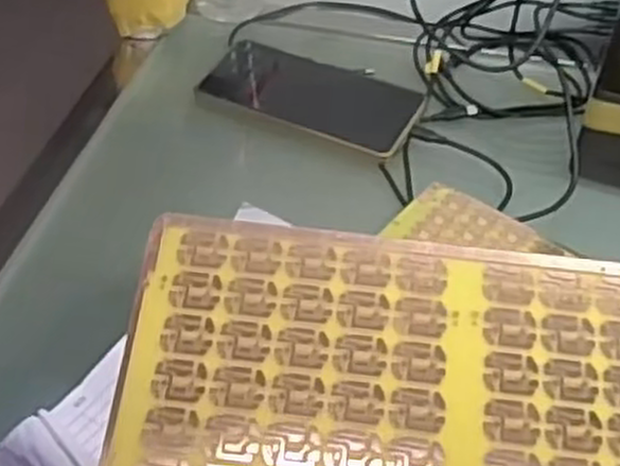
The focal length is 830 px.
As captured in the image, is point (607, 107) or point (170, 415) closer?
point (170, 415)

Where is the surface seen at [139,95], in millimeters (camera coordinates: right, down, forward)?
(-132, -107, 631)

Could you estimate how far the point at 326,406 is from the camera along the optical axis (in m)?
0.292

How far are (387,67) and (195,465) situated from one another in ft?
1.387

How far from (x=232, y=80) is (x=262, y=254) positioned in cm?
43.5

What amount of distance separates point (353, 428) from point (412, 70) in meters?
0.403

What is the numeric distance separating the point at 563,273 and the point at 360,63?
0.350 meters

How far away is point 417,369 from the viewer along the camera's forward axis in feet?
0.981

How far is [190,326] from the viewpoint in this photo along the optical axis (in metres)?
0.303

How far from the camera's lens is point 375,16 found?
704mm

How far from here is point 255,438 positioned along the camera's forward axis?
11.28 inches

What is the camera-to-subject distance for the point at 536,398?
0.297 meters

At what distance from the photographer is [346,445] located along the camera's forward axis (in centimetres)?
28.6

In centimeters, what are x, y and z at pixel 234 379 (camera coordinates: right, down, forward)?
(-2.7, 5.1, 29.5)

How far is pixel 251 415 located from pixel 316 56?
39.5 centimetres

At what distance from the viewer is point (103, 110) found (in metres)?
0.576

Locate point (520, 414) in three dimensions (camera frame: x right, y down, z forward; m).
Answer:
(0.072, 0.062, 0.294)

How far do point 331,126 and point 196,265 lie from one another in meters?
0.470

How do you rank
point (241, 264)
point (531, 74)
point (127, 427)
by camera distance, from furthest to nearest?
point (531, 74), point (241, 264), point (127, 427)

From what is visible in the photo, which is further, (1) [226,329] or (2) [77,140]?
(2) [77,140]

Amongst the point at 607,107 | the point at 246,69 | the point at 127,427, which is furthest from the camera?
the point at 246,69

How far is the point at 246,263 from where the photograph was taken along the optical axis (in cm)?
31.5

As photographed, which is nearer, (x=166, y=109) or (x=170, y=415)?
(x=170, y=415)
